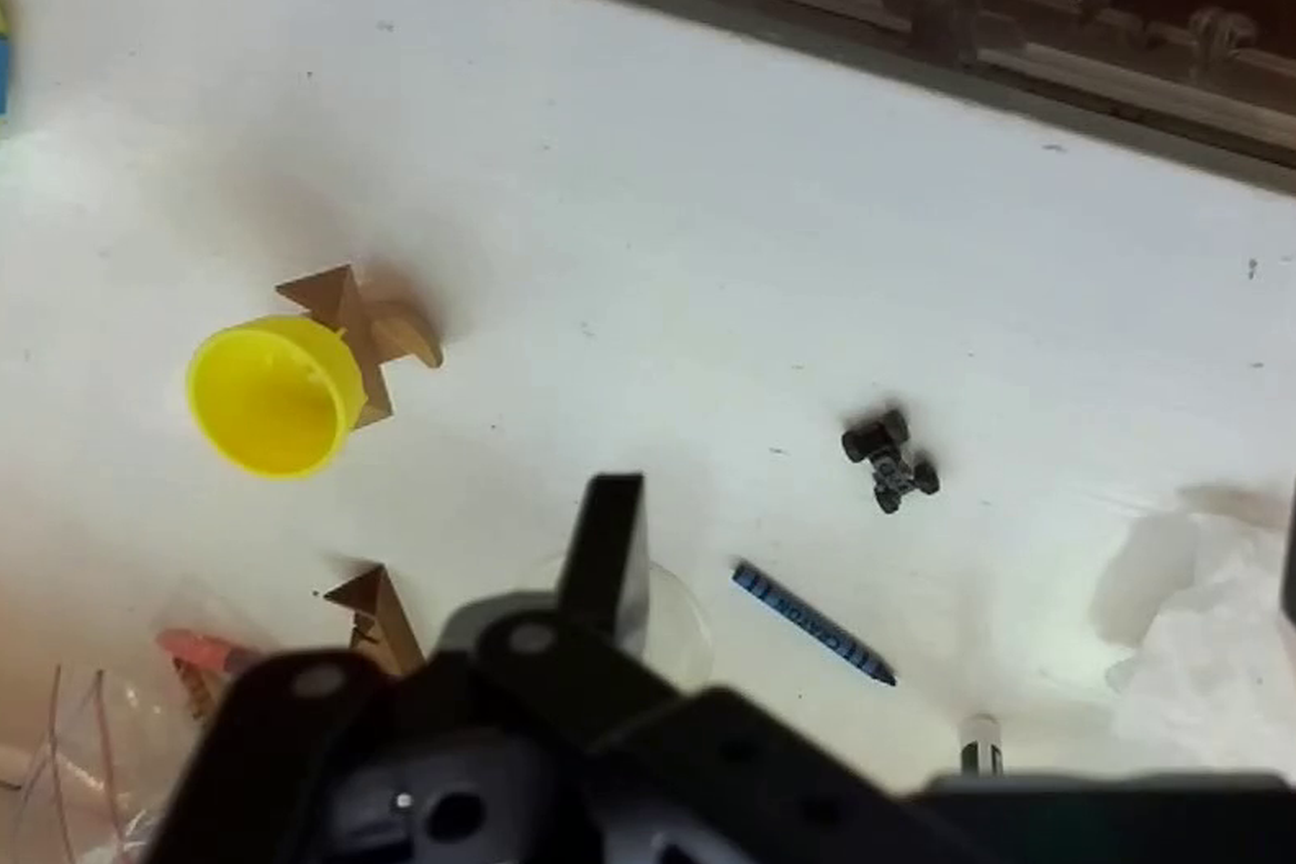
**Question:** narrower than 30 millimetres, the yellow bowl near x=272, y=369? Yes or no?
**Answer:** No

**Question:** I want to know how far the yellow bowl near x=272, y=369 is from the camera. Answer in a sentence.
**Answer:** The yellow bowl near x=272, y=369 sits 444 millimetres from the camera.

